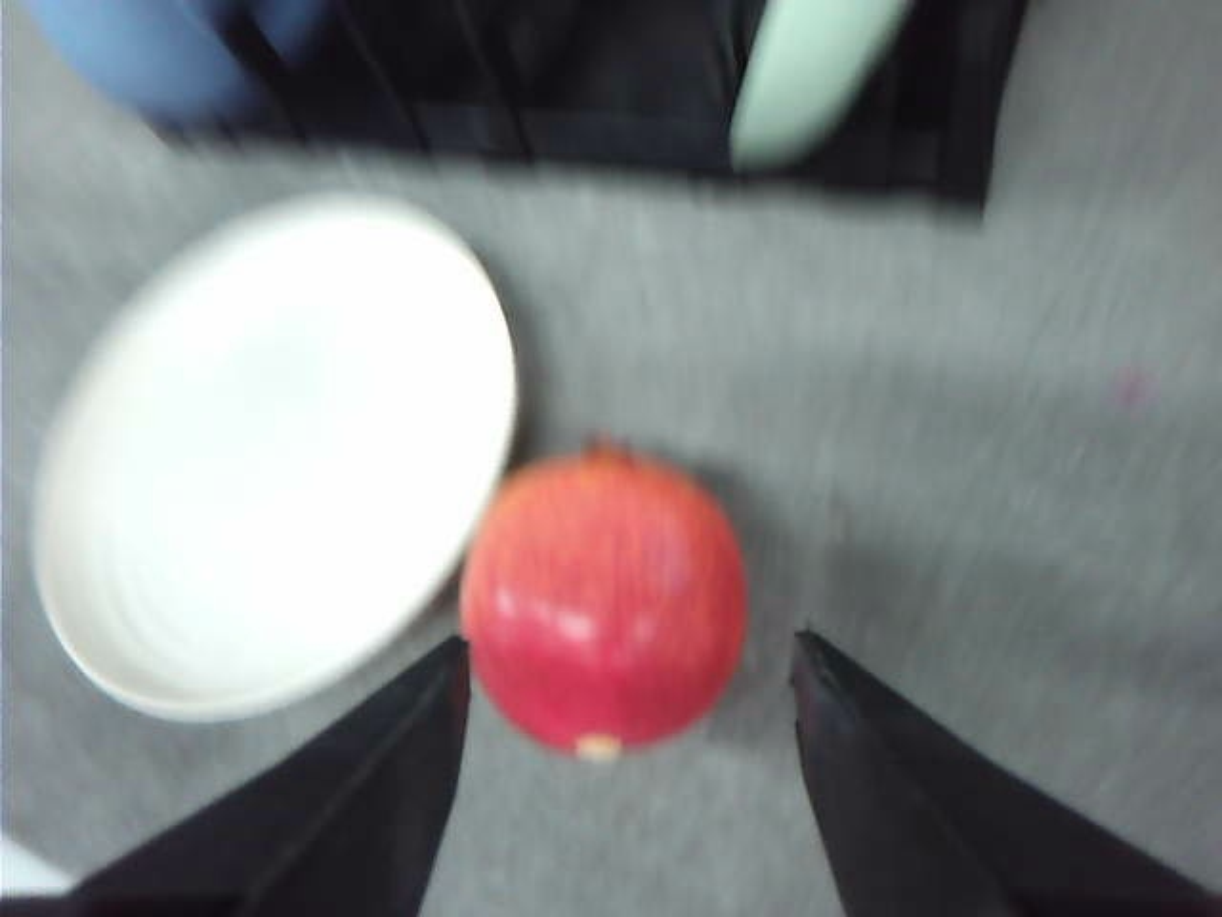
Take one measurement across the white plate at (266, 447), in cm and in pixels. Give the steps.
True size ≈ 20.1 cm
Edge pixels: (98, 688), (448, 230)
Apparent size = sqrt((448 - 98)^2 + (688 - 230)^2) = 576 px
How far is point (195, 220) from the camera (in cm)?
40.9
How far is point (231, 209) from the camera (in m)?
0.404
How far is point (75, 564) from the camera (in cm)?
33.4
